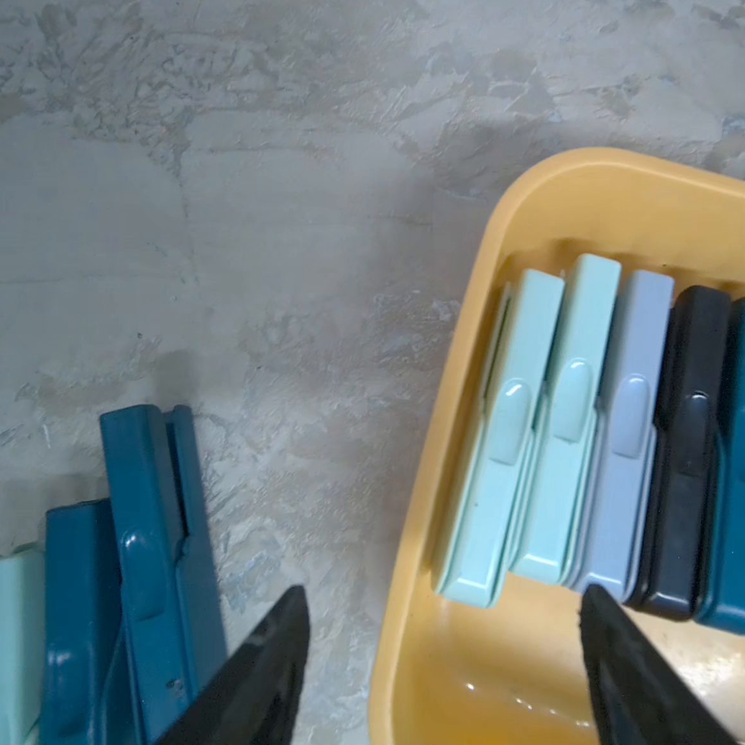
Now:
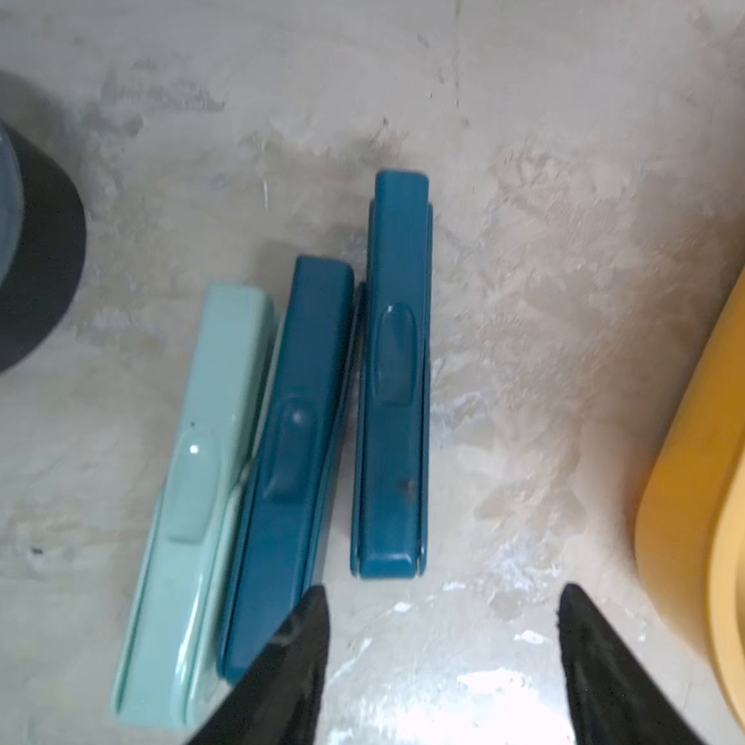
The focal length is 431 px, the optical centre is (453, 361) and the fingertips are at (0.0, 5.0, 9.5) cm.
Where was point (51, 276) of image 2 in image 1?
out of view
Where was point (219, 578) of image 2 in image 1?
out of view
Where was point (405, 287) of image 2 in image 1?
[140, 512]
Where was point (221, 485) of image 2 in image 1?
[12, 738]
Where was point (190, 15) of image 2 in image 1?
out of view
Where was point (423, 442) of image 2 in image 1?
[184, 642]
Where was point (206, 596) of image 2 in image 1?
out of view
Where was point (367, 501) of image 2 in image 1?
[143, 708]
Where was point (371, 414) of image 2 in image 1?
[133, 631]
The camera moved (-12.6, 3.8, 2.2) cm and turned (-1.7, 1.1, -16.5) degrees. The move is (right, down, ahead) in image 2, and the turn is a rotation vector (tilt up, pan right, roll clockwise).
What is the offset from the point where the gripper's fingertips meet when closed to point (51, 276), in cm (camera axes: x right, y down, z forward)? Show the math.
In image 1: out of view, so can't triangulate
Depth: about 16.5 cm
Right of the camera: about -15.5 cm
Down from the camera: about -3.0 cm
From the fingertips = (right, down, depth) - fingertips = (-15.5, -3.0, 16.5) - (0.0, 5.0, 9.5) = (-15.5, -8.0, 7.0) cm
Between the fingers? no
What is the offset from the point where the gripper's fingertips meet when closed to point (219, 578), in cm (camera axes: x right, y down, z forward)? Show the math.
In image 1: out of view, so can't triangulate
Depth: about 14.0 cm
Right of the camera: about -7.6 cm
Down from the camera: about 6.6 cm
From the fingertips = (right, down, depth) - fingertips = (-7.6, 6.6, 14.0) - (0.0, 5.0, 9.5) = (-7.6, 1.6, 4.5) cm
Between the fingers? no
